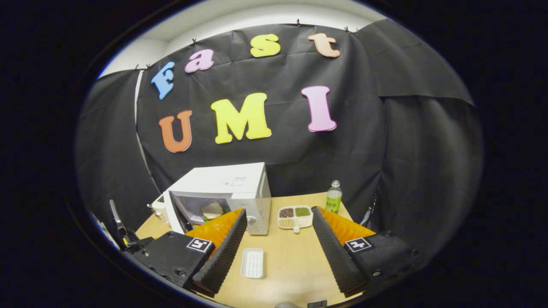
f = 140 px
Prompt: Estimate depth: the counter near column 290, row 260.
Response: 13.3 inches

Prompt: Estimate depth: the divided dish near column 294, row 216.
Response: 22.2 inches

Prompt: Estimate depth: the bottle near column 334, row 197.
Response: 18.4 inches

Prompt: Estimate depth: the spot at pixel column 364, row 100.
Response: 26.2 inches

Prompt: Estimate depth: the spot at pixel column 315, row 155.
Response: 31.5 inches

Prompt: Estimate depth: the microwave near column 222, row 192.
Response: 16.6 inches

